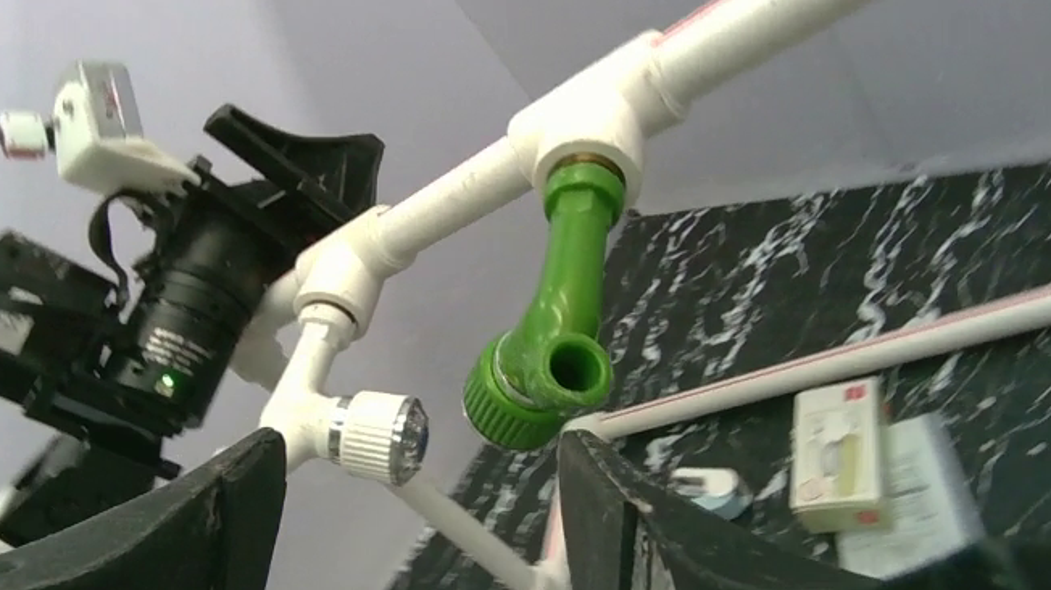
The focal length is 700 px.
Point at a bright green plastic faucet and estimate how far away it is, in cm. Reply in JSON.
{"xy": [542, 371], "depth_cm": 18.9}
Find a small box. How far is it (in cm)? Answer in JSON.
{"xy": [837, 492], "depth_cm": 46.7}
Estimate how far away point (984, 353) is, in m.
0.507
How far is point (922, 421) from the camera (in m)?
0.500
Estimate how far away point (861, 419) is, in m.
0.494
